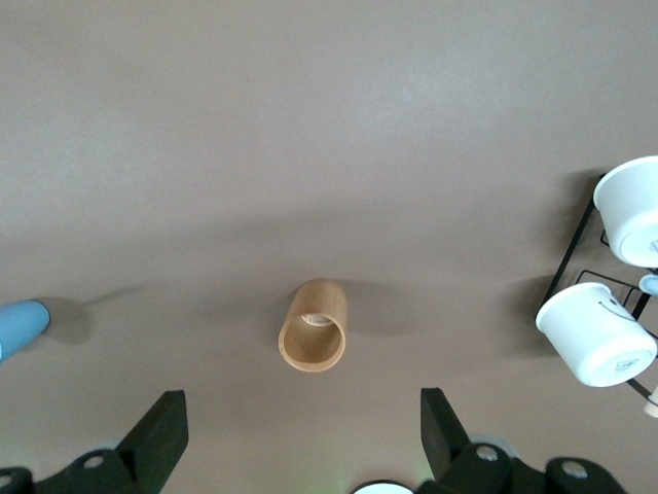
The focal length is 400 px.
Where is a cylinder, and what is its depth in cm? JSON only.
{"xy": [312, 337], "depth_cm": 55.5}
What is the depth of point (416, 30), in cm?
49.9
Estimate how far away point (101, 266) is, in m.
0.609
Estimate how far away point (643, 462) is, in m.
0.632
